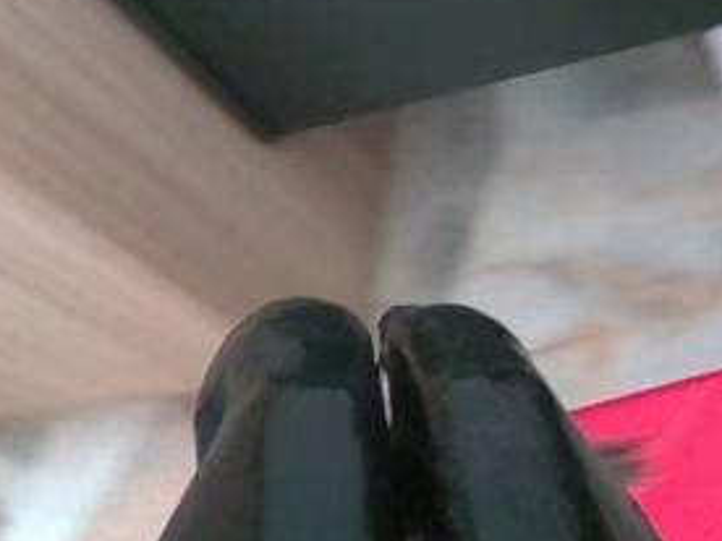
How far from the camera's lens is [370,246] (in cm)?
102.1

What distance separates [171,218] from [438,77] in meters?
0.230

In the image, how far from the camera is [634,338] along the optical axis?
0.890 meters

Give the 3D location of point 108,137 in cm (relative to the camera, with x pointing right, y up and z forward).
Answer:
(-17.3, 9.2, 72.3)

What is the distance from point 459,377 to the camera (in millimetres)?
75

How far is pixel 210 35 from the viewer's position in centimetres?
78.4

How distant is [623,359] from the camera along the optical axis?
0.886 metres

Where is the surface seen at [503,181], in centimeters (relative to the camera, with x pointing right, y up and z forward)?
(14.0, 8.7, 102.8)

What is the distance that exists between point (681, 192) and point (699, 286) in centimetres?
9.5

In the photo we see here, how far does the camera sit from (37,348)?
36.47 inches

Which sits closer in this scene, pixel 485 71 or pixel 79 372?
pixel 485 71

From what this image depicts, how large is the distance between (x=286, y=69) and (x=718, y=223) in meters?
0.389

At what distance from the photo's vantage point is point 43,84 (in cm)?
67.4

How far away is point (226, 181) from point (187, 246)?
3.08 inches

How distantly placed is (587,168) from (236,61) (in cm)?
36.0

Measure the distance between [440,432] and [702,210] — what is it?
89.2 cm

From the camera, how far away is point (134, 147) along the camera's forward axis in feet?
2.446

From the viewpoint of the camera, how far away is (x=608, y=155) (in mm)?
981

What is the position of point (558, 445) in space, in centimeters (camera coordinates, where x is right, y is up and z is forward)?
(1.3, -1.1, 6.9)
